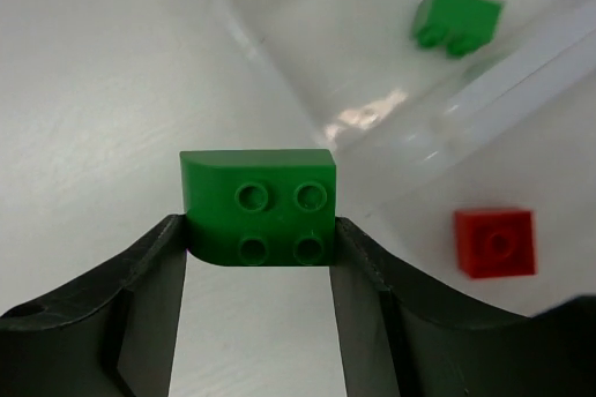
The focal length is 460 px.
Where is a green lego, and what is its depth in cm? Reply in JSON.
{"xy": [260, 197], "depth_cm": 12.9}
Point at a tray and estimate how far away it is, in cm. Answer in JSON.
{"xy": [538, 42], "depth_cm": 16.6}
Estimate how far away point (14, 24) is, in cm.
25.8
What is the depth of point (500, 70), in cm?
16.8
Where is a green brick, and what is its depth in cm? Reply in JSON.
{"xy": [455, 17], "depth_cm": 21.0}
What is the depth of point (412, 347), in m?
0.062
